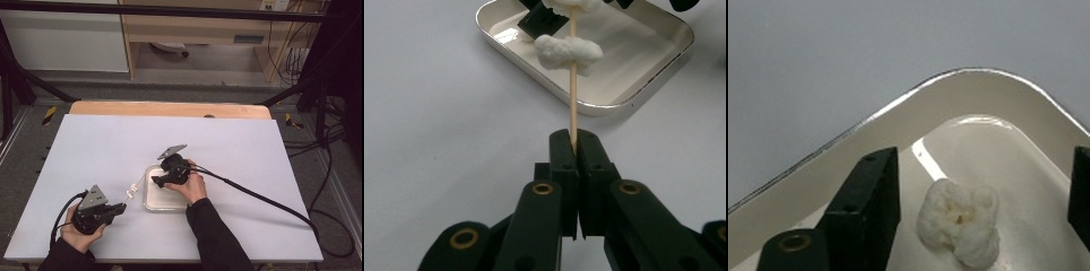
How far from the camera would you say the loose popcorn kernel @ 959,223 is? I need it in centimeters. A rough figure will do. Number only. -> 10
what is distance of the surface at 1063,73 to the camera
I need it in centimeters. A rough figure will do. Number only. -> 14
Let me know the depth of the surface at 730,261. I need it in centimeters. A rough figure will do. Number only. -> 12
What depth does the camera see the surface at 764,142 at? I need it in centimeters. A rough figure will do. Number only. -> 14
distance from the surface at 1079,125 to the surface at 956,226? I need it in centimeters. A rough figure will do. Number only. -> 5
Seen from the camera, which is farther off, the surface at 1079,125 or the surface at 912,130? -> surface at 912,130
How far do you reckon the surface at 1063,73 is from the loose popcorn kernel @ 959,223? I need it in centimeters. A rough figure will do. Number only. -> 8
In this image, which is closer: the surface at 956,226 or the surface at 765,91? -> surface at 956,226
